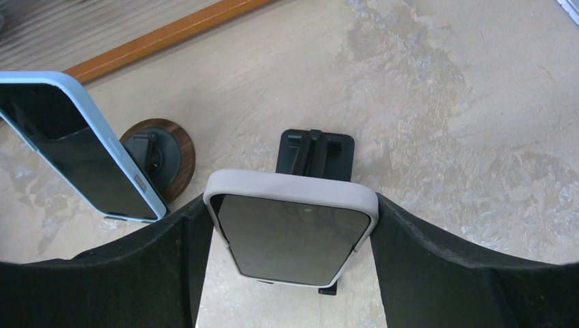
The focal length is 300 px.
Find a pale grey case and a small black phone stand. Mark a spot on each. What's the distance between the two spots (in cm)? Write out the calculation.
Pale grey case: at (289, 239), depth ≈ 15.1 cm
Small black phone stand: at (317, 152), depth ≈ 24.8 cm
Offset across the image ≈ 5.4 cm
Depth offset = 24.8 − 15.1 = 9.7 cm
Distance = √(offset across the image² + depth offset²) = √(5.4² + 9.7²) = 11.1 cm
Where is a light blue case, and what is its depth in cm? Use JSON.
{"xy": [115, 145], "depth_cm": 21.3}
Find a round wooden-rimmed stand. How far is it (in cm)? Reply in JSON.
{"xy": [174, 146], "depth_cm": 29.8}
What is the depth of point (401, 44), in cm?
28.9
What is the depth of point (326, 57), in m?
0.30
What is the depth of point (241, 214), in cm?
13.1
